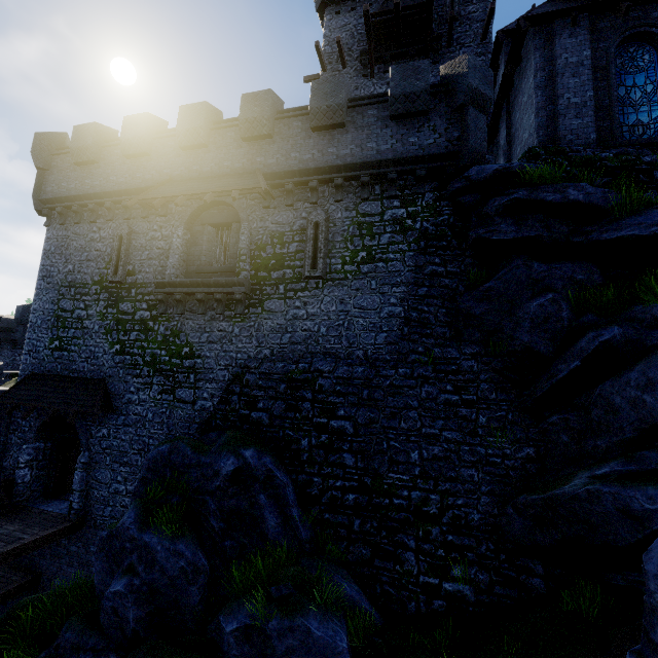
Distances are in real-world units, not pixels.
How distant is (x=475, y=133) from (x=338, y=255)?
608 centimetres

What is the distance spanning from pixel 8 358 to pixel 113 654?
51363 mm

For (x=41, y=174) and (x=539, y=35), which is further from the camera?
(x=41, y=174)

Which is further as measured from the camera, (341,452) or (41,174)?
(41,174)

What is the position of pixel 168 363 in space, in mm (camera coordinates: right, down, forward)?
(-6556, 1403, 13406)

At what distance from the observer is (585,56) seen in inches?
421

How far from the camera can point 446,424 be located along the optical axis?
9828 millimetres

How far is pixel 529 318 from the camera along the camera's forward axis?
8.93 m

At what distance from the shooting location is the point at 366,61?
19266 millimetres

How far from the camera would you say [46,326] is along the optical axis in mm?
15461

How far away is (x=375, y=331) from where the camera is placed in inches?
449

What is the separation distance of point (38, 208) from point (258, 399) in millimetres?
15295

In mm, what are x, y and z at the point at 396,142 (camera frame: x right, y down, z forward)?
(2429, -6731, 11867)

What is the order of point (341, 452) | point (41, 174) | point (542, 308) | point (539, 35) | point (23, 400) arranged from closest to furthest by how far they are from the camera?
point (542, 308), point (341, 452), point (539, 35), point (23, 400), point (41, 174)

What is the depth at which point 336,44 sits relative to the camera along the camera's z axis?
1859 centimetres

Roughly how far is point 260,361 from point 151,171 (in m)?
10.2

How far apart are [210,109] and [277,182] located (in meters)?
4.86

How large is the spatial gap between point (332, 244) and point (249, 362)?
17.8ft

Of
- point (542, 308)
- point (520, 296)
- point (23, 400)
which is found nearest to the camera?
point (542, 308)

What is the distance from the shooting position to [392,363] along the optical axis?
11047 millimetres

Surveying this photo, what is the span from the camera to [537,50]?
11336 mm

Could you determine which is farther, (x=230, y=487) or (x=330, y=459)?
(x=330, y=459)

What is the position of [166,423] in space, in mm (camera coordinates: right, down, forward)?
(-6439, 3717, 13000)
